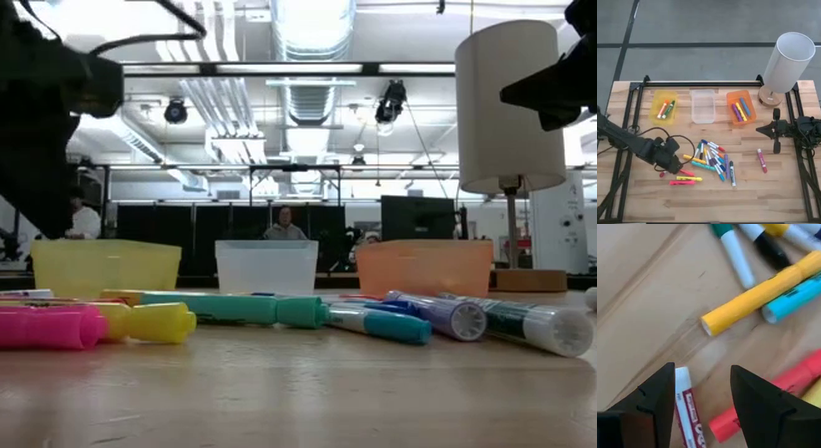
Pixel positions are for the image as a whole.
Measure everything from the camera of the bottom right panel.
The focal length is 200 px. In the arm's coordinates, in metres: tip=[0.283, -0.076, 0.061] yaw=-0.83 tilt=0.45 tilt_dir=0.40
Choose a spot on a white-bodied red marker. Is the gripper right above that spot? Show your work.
White-bodied red marker: pixel (688, 418)
Going straight down, the gripper lands at: (689, 366)
Gap right in the picture ≈ -0.003 m
Gap up in the picture ≈ -0.036 m
Picture right, in the arm's axes = (cos(yaw), sin(yaw)) = (cos(-0.83), sin(-0.83)) = (0.675, -0.738)
Picture up, in the arm's axes = (-sin(yaw), cos(yaw)) = (0.738, 0.675)
Move = gap right * picture right + gap up * picture up = -0.003 * (0.675, -0.738) + (-0.036) * (0.738, 0.675) = (-0.029, -0.022) m
Target = tip + move = (0.283, -0.076) + (-0.029, -0.022) = (0.254, -0.098) m
Distance to move = sqrt((-0.029)^2 + (-0.022)^2) = 0.036 m
Lined up (within 0.02 m)? 0.036 >= 0.02, so no
